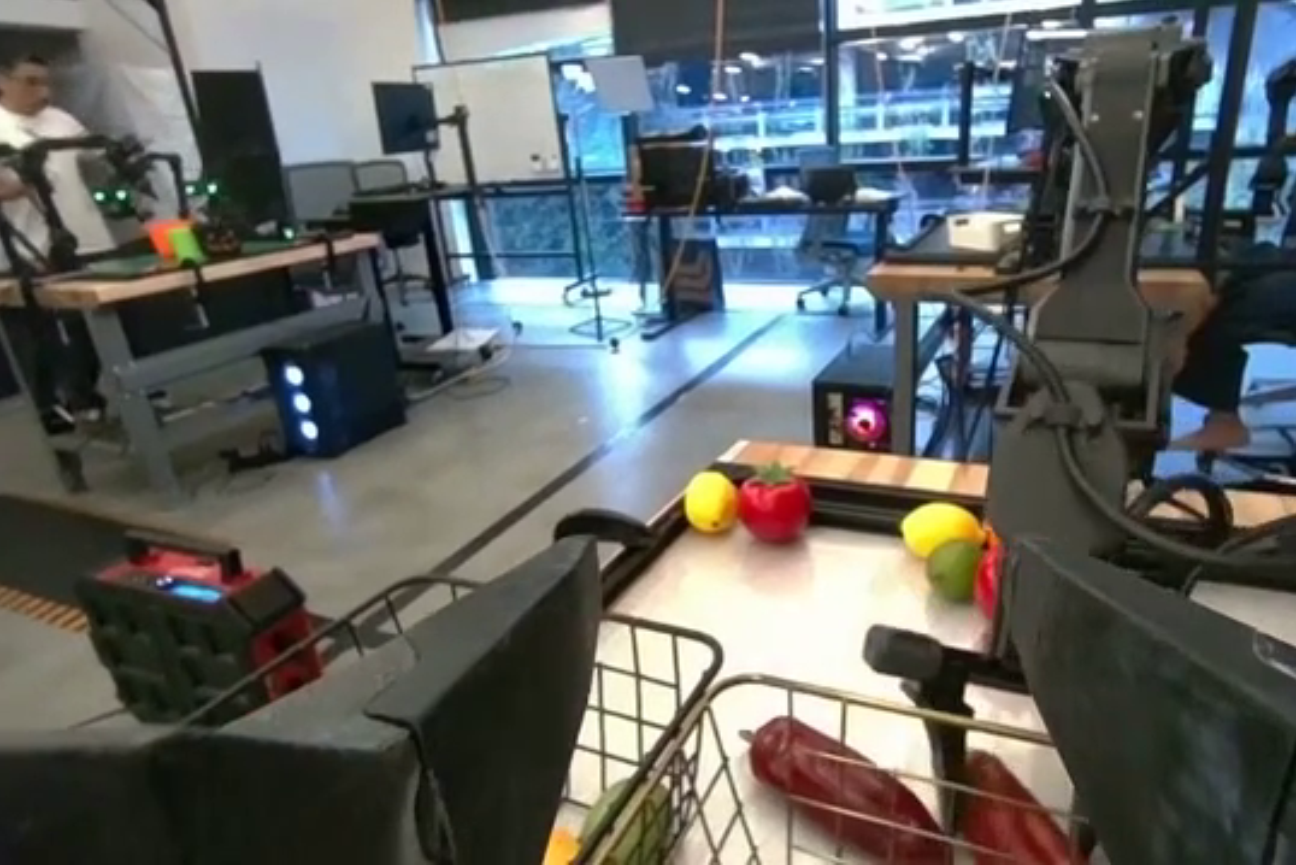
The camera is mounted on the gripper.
Distance of the red fruit near [774, 495] from the lens?

It's 72.4cm away.

From this photo, how wide is the red fruit near [774, 495]?

About 6.5cm.

